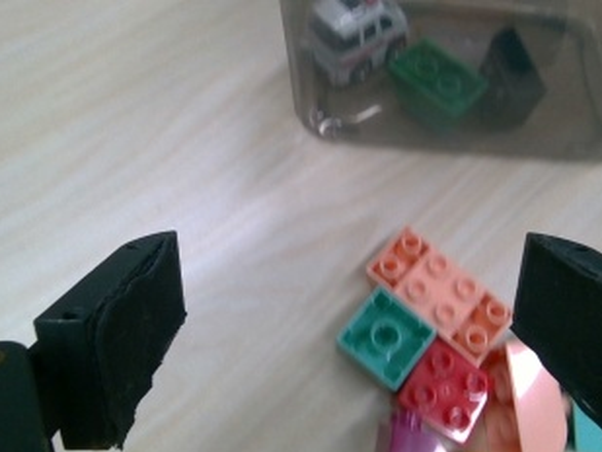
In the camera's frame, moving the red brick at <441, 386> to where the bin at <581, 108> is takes 109 mm right, 141 mm up and 78 mm forward.
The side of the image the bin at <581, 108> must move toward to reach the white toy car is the left.
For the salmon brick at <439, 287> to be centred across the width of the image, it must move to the left.
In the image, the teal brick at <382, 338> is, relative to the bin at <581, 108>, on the left.
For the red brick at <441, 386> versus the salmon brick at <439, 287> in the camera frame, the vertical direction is down.
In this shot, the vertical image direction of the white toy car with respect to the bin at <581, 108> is up.
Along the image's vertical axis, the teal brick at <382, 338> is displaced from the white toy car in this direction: down.
